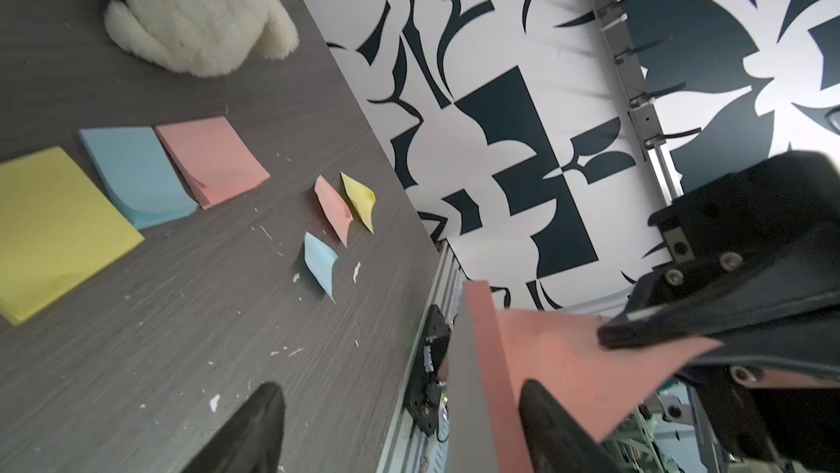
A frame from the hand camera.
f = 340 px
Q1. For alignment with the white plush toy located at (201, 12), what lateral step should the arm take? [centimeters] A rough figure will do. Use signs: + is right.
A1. -16

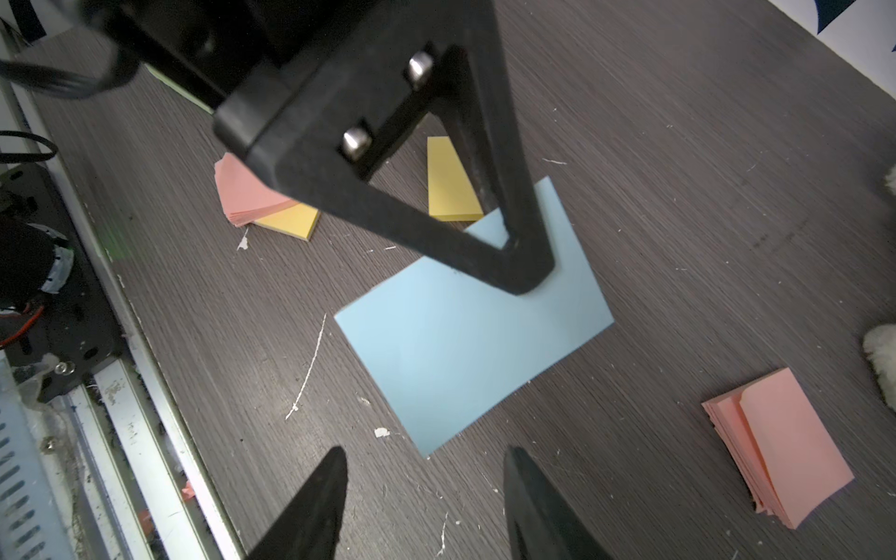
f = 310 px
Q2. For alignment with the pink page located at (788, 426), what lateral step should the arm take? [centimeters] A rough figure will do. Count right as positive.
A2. +26

